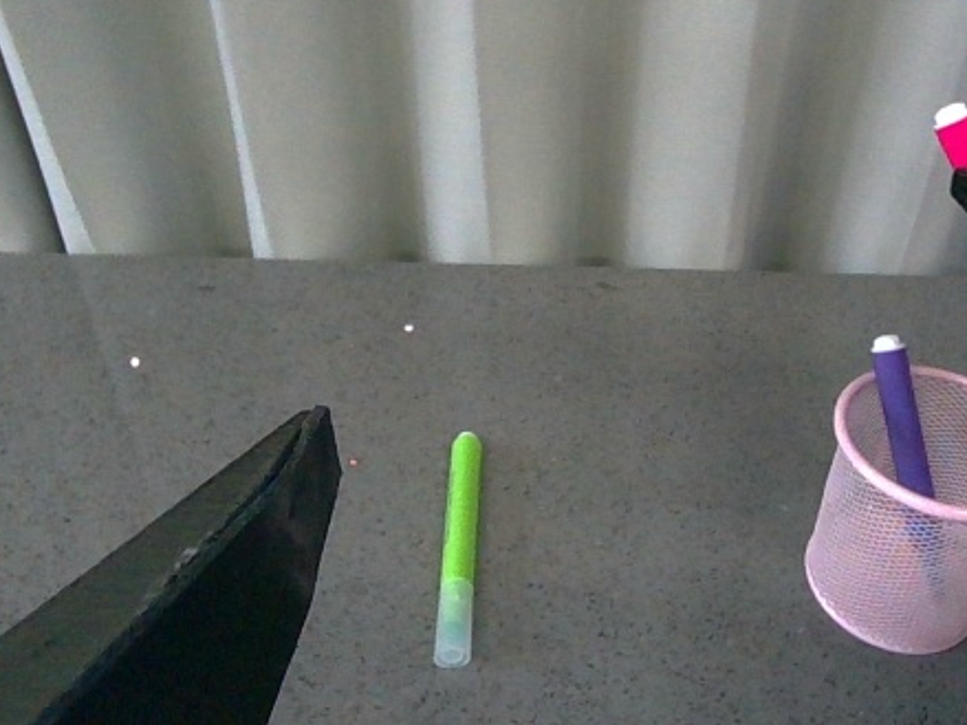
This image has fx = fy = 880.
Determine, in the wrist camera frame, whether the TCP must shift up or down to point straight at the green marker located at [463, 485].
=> Down
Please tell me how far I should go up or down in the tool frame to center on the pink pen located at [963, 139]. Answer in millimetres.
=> 42 millimetres down
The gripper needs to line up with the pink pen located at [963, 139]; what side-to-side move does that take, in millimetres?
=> 112 millimetres to the right
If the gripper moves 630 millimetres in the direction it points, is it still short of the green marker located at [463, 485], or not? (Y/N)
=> N
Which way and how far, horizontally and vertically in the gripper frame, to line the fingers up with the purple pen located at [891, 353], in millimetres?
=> 118 millimetres to the right / 159 millimetres down
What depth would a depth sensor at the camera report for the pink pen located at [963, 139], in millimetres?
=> 292 millimetres
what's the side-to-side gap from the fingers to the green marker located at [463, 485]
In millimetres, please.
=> 80 millimetres to the left
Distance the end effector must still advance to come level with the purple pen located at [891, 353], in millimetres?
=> 237 millimetres
